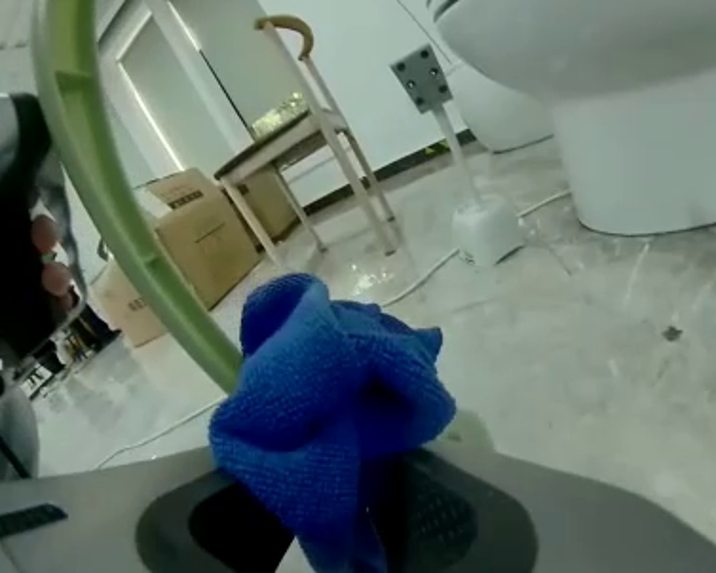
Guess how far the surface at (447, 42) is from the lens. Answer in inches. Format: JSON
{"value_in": 13.6}
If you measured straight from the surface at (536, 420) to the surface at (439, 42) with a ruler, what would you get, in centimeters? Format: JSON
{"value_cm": 206.0}
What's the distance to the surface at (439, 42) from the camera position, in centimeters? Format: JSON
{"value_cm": 144.6}
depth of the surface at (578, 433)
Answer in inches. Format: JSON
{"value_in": 7.8}
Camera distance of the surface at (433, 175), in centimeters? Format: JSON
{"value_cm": 137.8}
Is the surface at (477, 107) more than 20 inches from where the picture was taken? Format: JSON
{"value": true}
